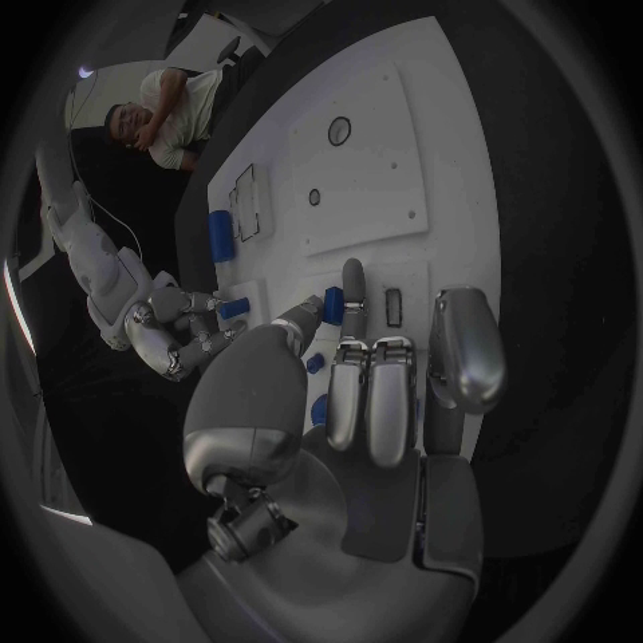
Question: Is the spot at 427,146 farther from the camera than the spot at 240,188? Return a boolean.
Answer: False

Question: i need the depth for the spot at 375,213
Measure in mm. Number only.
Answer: 116

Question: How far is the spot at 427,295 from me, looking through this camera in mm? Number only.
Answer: 108

